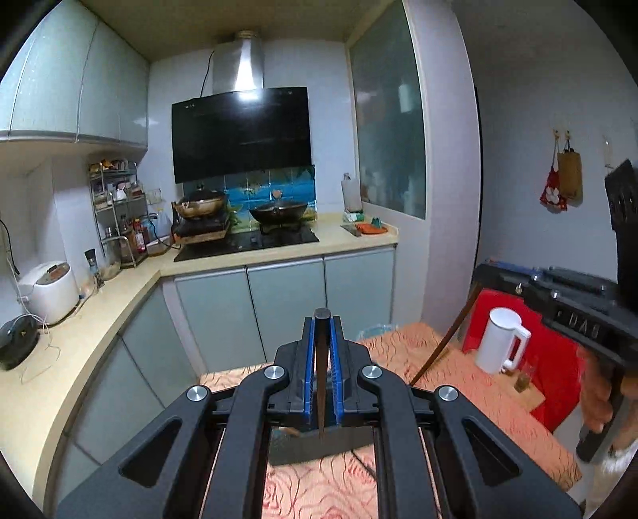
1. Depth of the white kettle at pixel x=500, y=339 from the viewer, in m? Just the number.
0.656
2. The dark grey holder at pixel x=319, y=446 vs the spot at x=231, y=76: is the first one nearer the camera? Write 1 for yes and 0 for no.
1
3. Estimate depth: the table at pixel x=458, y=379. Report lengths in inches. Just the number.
18.5
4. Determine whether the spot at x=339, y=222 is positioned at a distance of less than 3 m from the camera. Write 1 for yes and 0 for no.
1
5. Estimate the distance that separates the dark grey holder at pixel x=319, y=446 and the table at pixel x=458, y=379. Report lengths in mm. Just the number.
365
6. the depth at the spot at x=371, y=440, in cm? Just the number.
35.0
